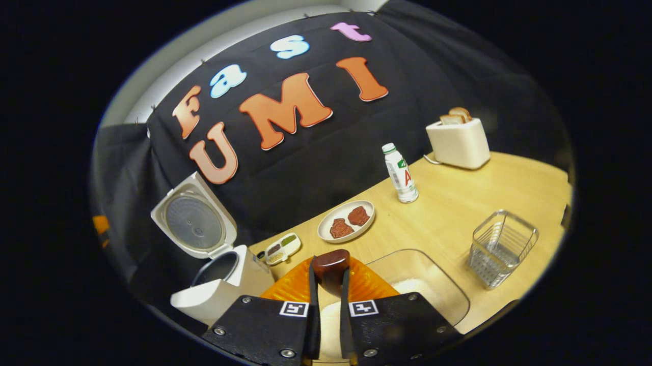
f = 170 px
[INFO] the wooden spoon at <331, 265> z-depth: 0.10 metres.
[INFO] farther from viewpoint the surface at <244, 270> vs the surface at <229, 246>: The surface at <229, 246>.
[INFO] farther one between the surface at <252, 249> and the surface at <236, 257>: The surface at <252, 249>.
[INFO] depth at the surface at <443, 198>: 0.37 metres.
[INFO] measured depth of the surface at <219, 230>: 0.38 metres.
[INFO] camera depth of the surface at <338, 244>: 0.46 metres.
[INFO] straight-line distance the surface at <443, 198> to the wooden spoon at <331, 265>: 0.41 metres.
